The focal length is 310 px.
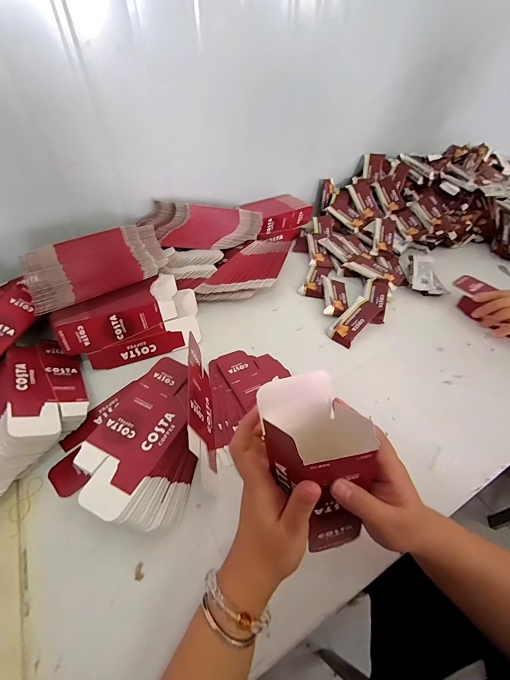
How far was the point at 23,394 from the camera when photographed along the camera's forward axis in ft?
1.396

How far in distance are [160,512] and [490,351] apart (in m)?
0.608

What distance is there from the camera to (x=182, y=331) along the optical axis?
1.806ft

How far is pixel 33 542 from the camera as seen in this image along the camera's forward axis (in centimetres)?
36.6

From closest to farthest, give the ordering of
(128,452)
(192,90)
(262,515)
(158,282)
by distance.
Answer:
(262,515)
(128,452)
(158,282)
(192,90)

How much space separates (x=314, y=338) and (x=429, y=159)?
0.803 m

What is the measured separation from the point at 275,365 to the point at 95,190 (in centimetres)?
49.0

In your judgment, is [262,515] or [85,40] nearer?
[262,515]

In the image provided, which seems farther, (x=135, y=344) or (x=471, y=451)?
(x=135, y=344)

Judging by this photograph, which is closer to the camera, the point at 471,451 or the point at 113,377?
the point at 471,451

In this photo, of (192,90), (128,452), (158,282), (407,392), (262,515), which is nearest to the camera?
(262,515)

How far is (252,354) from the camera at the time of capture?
1.781ft

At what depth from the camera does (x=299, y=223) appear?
82.6cm

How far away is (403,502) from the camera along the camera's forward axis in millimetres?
251

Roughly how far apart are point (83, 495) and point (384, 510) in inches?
12.52

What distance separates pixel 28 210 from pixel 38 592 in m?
0.591

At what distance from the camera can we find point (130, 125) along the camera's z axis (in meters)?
0.579

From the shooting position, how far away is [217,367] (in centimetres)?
52.3

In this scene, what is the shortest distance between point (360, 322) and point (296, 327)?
11.7 centimetres

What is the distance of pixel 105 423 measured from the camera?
16.13 inches

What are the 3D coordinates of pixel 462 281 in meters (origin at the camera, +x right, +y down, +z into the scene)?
(0.425, -0.122, 0.641)

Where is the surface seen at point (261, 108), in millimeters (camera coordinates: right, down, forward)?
(18, -664, 881)

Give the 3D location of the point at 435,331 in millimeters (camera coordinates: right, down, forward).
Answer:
(345, -18, 597)
